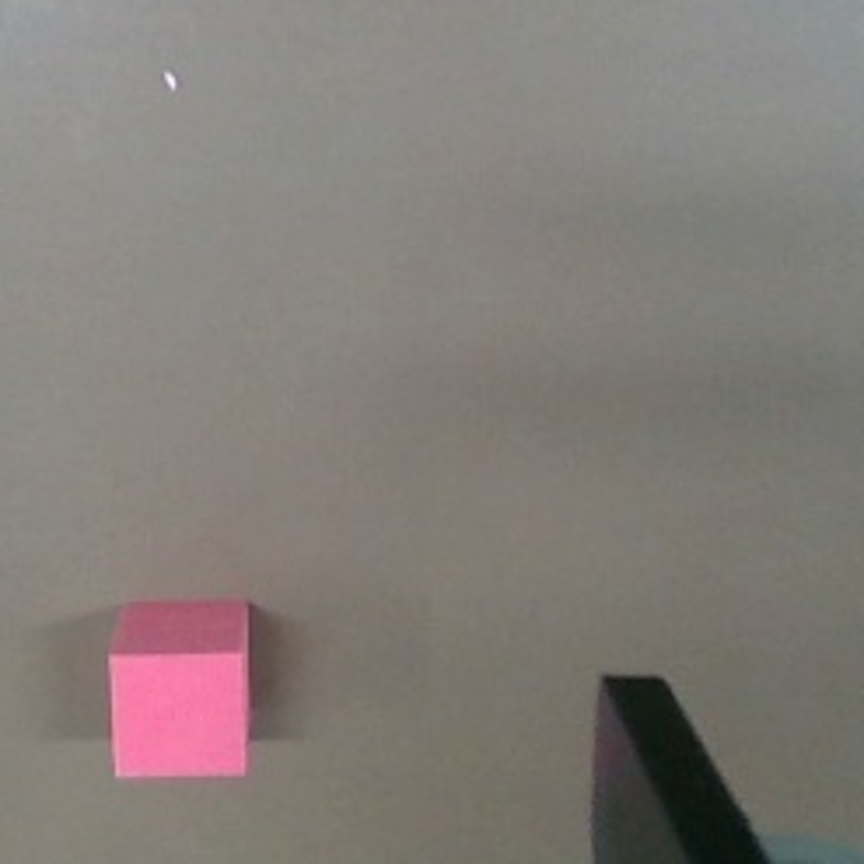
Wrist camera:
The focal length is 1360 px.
Q1. For the pink block seen at (176, 652), is its width over 8 centimetres?
A1. No.

Q2. How far into the scene is the pink block seen at (176, 652), counting from the camera? (Unit: centimeters) Roughly is fine. Digits only.
A2. 61

